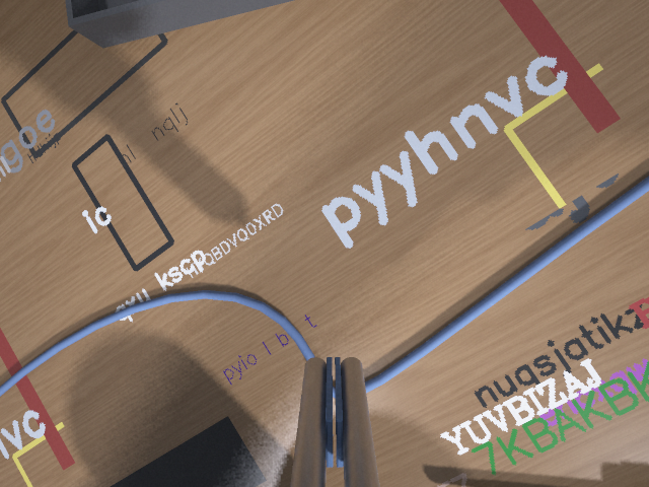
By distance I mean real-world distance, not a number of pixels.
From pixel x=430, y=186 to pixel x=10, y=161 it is 22 centimetres.
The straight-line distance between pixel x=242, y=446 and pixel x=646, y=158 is 21 centimetres.
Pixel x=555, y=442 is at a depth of 15 centimetres.
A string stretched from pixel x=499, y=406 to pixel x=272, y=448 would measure 10 centimetres.
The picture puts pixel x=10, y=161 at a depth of 19 centimetres.
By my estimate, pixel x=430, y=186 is 15 centimetres from the camera.
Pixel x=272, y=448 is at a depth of 17 centimetres.
